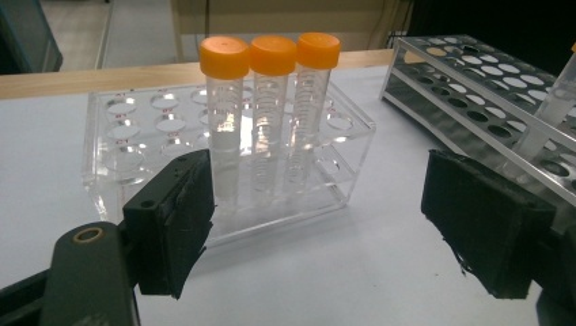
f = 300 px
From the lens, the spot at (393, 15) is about 159.0 cm away.
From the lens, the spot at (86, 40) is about 201.9 cm away.
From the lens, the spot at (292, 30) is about 153.1 cm away.
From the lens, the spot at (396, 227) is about 21.4 cm away.
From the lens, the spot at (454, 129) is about 27.6 cm away.
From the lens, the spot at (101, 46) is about 195.7 cm away.
